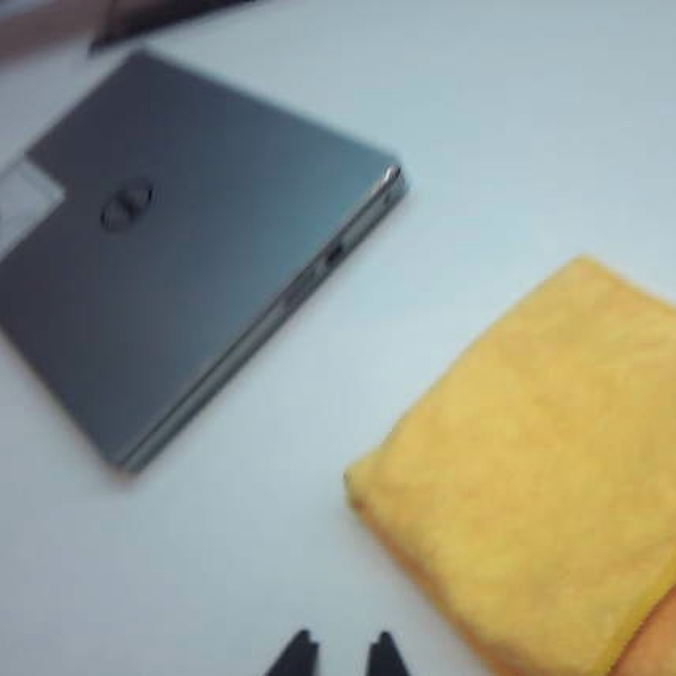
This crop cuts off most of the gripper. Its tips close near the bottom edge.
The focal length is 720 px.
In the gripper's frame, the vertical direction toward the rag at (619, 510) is down.
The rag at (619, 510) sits 18 centimeters from the gripper's fingertips.
